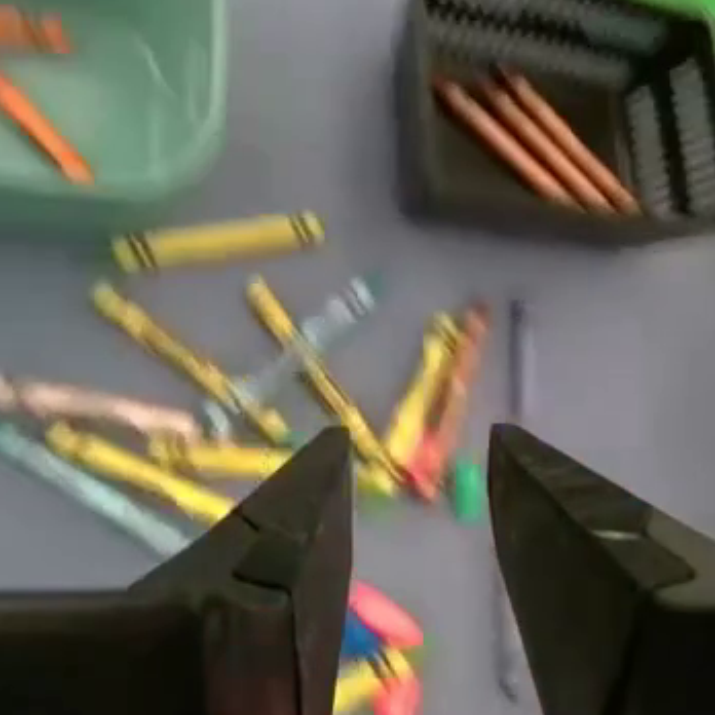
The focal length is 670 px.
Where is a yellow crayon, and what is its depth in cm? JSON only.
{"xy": [163, 247], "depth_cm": 23.9}
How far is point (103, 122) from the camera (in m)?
0.24
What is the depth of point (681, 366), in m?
0.32
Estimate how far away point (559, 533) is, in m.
0.08
